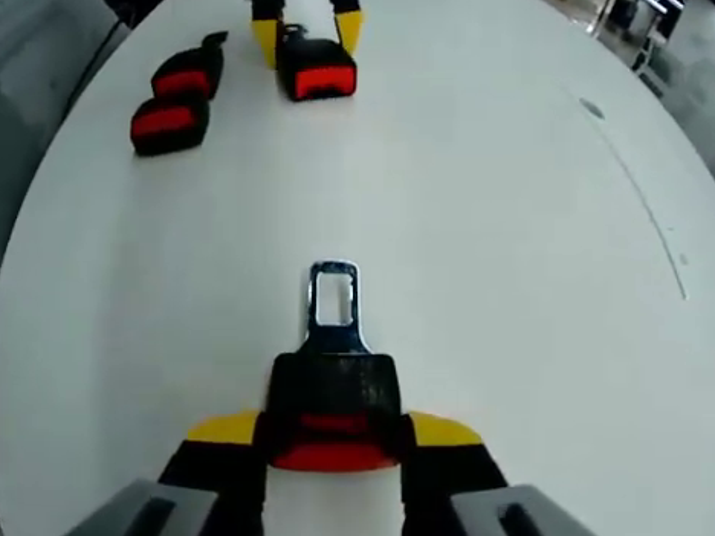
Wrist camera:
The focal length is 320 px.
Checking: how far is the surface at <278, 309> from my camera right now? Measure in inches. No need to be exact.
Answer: 6 in.
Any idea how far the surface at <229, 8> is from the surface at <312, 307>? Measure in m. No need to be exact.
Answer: 0.45 m.
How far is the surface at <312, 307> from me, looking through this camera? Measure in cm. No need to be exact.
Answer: 14 cm.
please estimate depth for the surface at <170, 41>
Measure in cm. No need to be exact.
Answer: 26 cm.
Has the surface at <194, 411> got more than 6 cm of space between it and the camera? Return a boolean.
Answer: True
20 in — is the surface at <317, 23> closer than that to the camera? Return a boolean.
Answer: True
